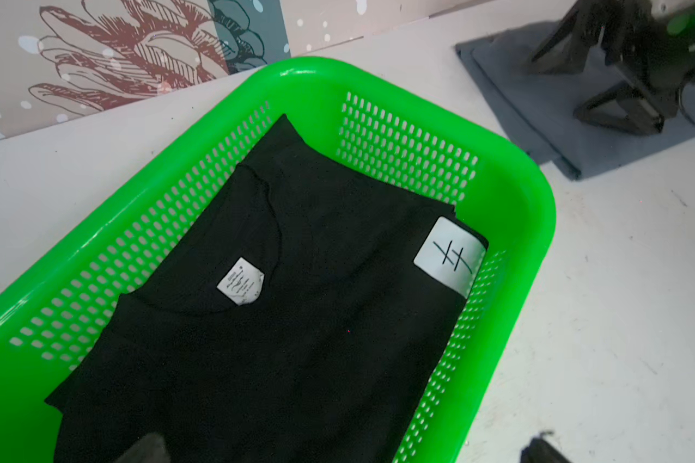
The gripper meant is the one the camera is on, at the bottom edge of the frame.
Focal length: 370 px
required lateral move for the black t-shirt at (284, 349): left
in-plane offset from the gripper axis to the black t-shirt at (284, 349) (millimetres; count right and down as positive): (-48, 98)
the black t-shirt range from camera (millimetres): 270
